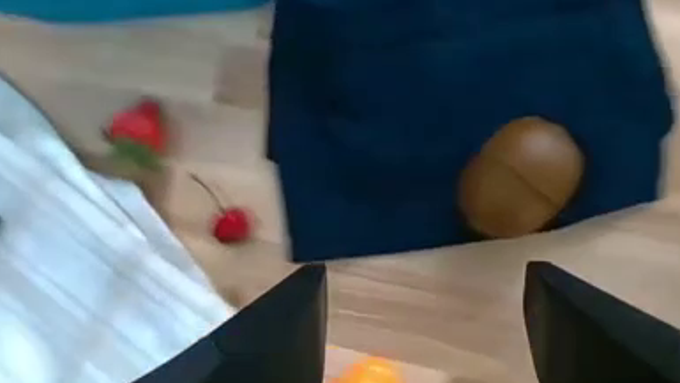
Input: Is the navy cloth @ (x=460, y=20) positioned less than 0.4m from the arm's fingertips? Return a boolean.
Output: true
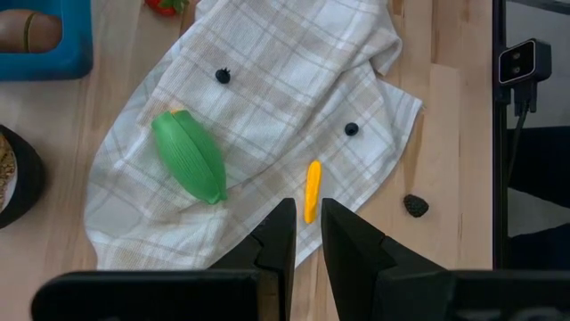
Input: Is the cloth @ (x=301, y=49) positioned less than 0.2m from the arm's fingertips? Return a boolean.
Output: false
